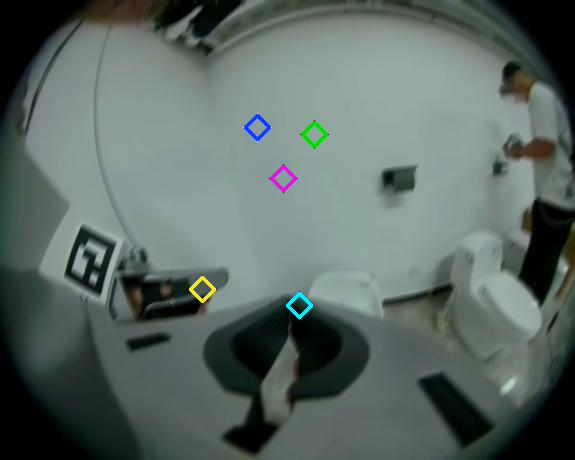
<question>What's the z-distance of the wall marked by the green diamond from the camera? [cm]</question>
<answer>71.1 cm</answer>
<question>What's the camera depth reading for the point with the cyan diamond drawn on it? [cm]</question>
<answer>9.0 cm</answer>
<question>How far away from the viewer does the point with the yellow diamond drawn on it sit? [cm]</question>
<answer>13.4 cm</answer>
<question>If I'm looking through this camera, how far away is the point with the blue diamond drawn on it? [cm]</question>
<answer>77.8 cm</answer>
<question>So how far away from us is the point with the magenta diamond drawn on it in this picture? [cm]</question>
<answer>85.3 cm</answer>
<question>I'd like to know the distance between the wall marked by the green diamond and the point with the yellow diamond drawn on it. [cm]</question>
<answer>90.3 cm</answer>
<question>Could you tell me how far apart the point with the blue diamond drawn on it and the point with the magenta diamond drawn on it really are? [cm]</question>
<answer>40.0 cm</answer>
